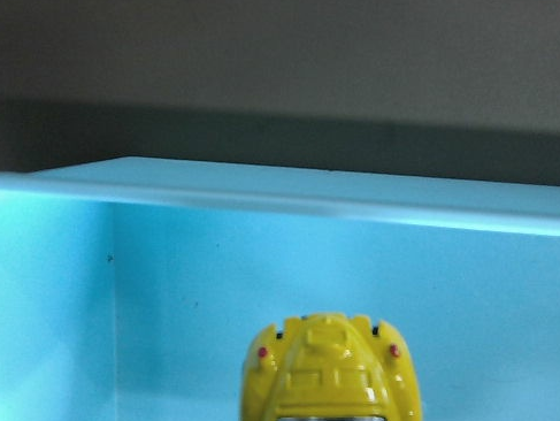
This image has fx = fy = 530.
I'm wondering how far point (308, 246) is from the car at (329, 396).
5.1 inches
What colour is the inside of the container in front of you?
The inside of the container is light blue.
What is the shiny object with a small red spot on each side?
It looks like a toy car.
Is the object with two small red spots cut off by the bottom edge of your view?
Yes, it is.
